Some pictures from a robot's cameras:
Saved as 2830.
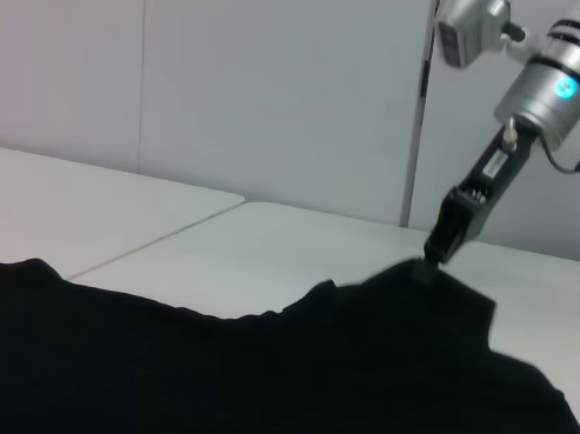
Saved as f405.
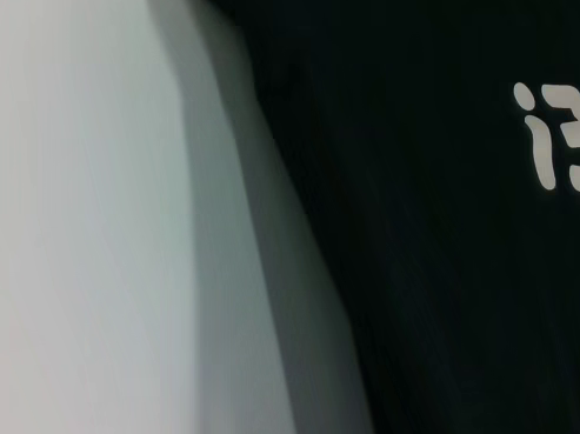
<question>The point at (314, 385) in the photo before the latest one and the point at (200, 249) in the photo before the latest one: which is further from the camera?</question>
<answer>point at (200, 249) in the photo before the latest one</answer>
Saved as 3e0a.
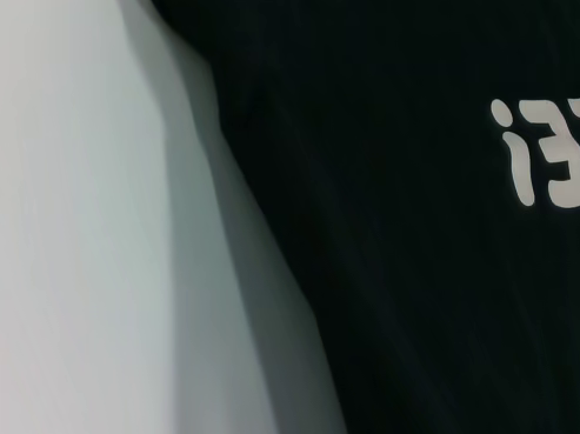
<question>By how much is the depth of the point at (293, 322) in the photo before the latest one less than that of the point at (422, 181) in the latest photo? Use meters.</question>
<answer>0.058</answer>
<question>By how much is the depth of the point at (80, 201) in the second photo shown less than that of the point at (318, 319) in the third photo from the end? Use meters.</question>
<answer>0.341</answer>
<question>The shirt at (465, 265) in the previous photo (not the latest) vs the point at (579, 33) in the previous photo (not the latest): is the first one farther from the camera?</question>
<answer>No.</answer>
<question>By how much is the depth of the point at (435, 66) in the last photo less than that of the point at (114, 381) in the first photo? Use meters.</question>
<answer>0.132</answer>
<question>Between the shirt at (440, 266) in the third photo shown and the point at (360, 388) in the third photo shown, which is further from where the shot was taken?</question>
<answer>shirt at (440, 266) in the third photo shown</answer>
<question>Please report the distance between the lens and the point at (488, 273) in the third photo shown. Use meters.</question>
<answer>0.277</answer>
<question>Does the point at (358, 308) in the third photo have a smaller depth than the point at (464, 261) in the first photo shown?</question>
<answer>Yes.</answer>
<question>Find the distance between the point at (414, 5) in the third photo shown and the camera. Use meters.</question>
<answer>0.312</answer>
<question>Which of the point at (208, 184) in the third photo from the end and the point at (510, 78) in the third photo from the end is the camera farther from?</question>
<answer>point at (208, 184) in the third photo from the end</answer>
